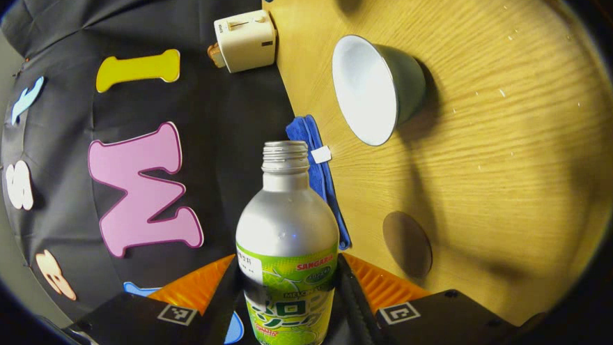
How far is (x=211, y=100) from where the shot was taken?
58.1 centimetres

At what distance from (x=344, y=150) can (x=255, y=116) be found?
0.359 metres

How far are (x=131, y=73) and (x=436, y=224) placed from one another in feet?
2.879

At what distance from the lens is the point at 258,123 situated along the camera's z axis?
0.613m

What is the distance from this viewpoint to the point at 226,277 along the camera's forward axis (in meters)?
0.112

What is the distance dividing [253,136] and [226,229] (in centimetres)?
29.6

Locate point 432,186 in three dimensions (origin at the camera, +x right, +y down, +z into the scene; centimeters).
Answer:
(11.1, 1.6, 17.4)

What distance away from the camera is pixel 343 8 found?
0.593 ft

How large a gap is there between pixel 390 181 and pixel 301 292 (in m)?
0.179

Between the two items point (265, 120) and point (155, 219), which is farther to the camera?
point (265, 120)

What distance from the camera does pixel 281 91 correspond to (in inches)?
25.81

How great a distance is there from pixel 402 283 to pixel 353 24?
0.257 meters

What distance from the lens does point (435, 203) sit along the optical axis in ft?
0.579

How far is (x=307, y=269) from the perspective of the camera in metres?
0.110

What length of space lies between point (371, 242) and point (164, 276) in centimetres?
52.3

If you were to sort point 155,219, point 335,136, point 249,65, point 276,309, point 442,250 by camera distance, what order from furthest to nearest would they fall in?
point 249,65 > point 155,219 > point 335,136 > point 442,250 > point 276,309

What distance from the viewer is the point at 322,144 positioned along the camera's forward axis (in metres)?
0.464

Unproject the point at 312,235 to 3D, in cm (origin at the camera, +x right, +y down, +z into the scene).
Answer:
(0.3, 3.7, 11.2)

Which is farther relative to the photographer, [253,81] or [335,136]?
[253,81]

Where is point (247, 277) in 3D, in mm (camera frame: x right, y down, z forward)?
(-34, 73, 118)

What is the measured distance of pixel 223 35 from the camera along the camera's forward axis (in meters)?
0.464

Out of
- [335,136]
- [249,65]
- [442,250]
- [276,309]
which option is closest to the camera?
[276,309]

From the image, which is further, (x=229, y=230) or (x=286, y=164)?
(x=229, y=230)
